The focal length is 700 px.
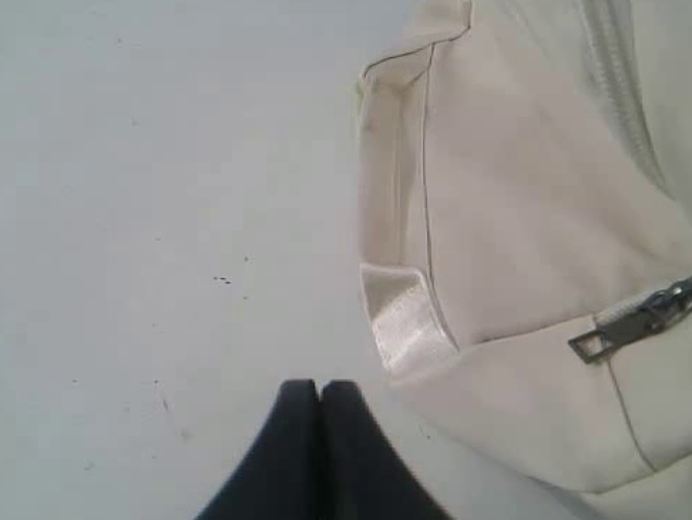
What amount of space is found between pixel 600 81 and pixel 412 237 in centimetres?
13.0

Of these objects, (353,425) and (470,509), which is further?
(470,509)

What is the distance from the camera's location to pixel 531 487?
25.4 centimetres

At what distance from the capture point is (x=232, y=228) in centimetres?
36.3

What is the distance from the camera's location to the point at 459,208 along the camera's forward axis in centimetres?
28.8

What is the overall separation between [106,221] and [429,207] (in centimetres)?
18.1

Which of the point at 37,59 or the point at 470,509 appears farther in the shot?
the point at 37,59

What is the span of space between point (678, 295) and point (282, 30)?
0.37 meters

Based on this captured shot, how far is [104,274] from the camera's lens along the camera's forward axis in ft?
1.13

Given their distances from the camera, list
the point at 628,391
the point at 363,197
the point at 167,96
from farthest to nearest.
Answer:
the point at 167,96 > the point at 363,197 > the point at 628,391

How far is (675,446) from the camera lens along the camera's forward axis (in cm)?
19.8

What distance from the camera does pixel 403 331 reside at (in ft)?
0.90

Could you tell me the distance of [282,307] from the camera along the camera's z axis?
0.32 m

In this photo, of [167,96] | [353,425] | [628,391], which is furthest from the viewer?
[167,96]

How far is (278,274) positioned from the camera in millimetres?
338

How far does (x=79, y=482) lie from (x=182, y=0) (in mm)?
409

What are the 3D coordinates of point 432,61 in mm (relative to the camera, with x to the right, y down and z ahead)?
(45, -104, 369)

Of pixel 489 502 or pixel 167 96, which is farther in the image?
pixel 167 96

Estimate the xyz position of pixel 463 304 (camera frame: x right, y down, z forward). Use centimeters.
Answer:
(4.3, 1.6, 25.8)

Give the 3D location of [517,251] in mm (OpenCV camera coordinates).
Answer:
(62, -3, 260)

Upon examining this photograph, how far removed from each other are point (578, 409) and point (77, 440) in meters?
0.19

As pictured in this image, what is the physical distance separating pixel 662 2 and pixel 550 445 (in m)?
0.13

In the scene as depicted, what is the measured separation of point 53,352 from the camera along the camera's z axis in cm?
31.1
